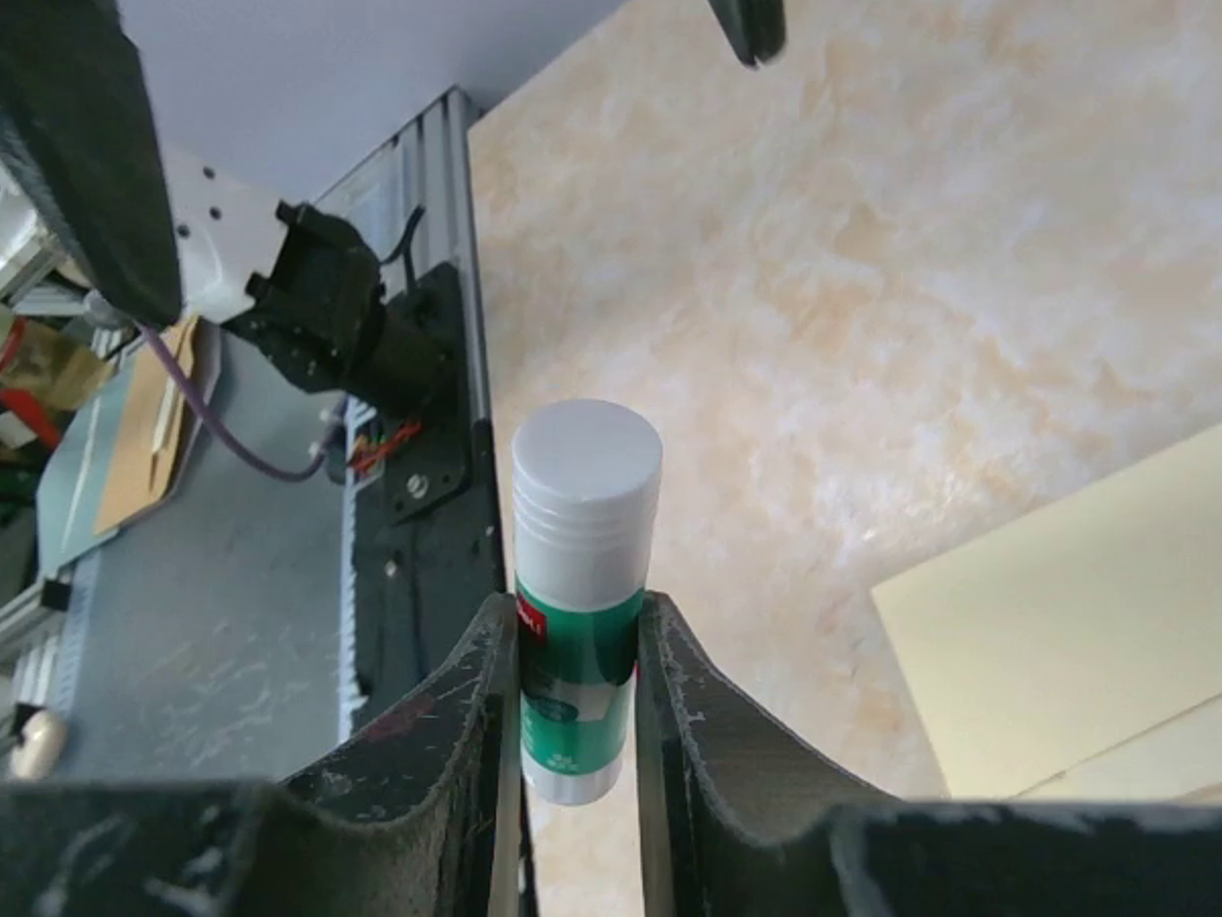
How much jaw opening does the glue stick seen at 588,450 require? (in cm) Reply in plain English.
The glue stick seen at 588,450 measures 1.8 centimetres across.
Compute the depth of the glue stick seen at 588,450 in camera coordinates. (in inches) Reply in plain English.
The glue stick seen at 588,450 sits 4.4 inches from the camera.
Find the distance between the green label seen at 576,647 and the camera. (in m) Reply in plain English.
Along the camera's viewing axis, the green label seen at 576,647 is 0.128 metres out.
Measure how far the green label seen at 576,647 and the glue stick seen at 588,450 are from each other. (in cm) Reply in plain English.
Going straight from the green label seen at 576,647 to the glue stick seen at 588,450 covers 3.2 centimetres.
